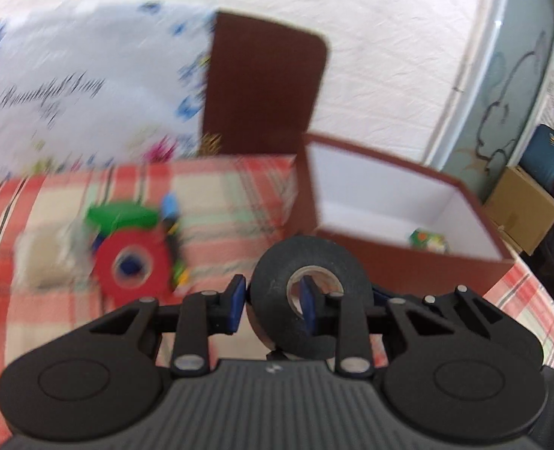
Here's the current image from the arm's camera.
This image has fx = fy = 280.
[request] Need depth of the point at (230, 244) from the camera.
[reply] The camera sees the point at (230, 244) at a depth of 31.0 cm.
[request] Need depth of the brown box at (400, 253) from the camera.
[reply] The camera sees the brown box at (400, 253) at a depth of 22.6 cm.
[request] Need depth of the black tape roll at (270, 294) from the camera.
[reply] The camera sees the black tape roll at (270, 294) at a depth of 13.5 cm.
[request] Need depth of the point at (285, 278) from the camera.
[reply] The camera sees the point at (285, 278) at a depth of 14.2 cm.
